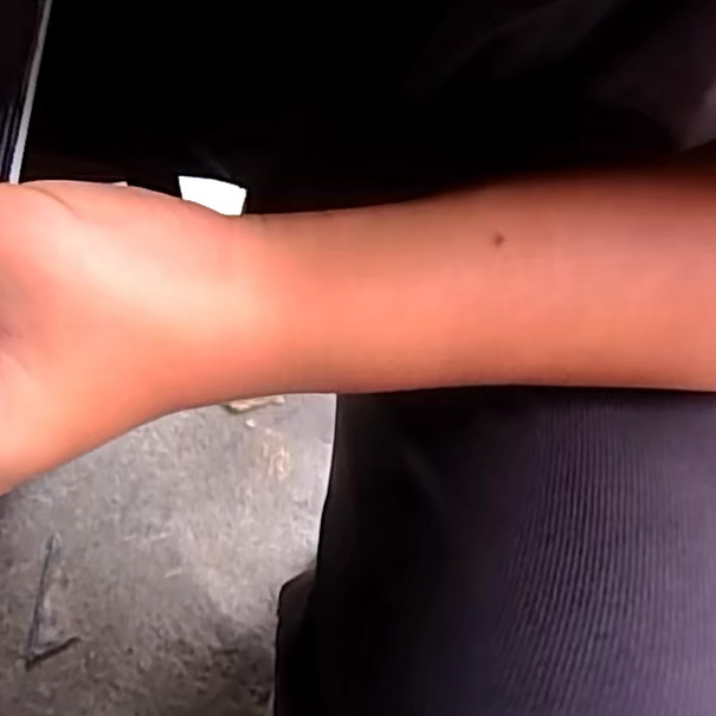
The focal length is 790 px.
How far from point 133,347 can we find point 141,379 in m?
0.010

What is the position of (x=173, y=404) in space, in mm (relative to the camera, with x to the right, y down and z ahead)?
(-46, 11, 193)

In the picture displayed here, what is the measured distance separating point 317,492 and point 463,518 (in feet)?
1.697

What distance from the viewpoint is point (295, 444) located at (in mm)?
757

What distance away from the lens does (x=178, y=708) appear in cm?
66.2

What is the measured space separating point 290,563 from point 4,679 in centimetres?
26.1

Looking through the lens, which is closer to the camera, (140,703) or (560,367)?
(560,367)

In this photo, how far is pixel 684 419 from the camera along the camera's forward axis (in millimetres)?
252

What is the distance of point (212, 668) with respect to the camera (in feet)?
2.210

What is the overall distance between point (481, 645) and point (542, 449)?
0.194ft

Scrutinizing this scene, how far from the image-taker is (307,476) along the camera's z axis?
0.747 meters

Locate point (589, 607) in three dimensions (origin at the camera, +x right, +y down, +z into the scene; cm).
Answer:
(5.7, 6.2, 20.8)

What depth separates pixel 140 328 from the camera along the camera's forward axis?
0.565 feet

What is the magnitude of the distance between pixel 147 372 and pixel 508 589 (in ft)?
0.361

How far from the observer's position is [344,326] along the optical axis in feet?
0.654

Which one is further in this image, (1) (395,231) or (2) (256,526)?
(2) (256,526)

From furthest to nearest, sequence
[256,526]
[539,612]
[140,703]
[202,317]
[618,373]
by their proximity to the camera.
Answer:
[256,526] > [140,703] > [618,373] > [539,612] > [202,317]

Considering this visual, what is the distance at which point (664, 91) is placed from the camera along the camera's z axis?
198mm

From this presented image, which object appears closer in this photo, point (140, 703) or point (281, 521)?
point (140, 703)

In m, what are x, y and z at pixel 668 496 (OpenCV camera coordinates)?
(0.084, 0.038, 0.229)

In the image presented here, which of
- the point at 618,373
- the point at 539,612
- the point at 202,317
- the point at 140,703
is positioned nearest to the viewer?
the point at 202,317

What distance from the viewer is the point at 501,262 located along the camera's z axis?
0.696 feet

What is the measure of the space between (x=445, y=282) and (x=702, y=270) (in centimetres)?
6.9
